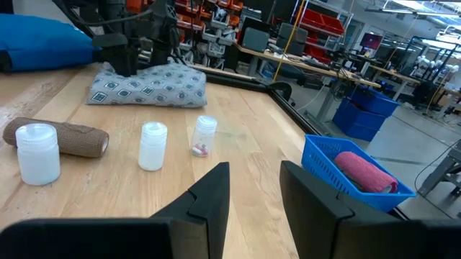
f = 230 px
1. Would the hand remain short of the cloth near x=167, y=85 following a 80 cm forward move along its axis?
no
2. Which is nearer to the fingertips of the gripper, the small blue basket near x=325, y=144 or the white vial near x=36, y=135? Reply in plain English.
The closer one is the white vial.
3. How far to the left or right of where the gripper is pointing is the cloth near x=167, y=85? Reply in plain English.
Best guess: 14.3 cm left.
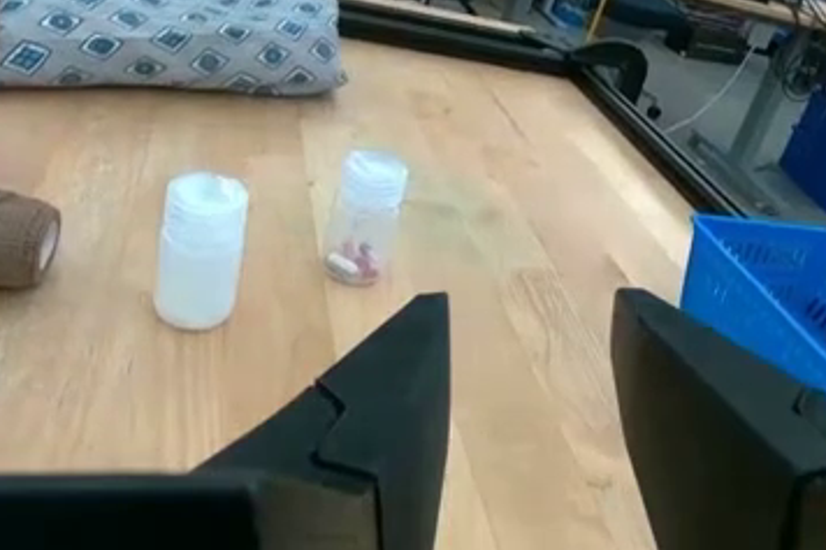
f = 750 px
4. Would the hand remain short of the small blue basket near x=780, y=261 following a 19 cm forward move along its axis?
yes
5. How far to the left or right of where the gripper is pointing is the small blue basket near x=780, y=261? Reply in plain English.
Best guess: 18.7 cm right.
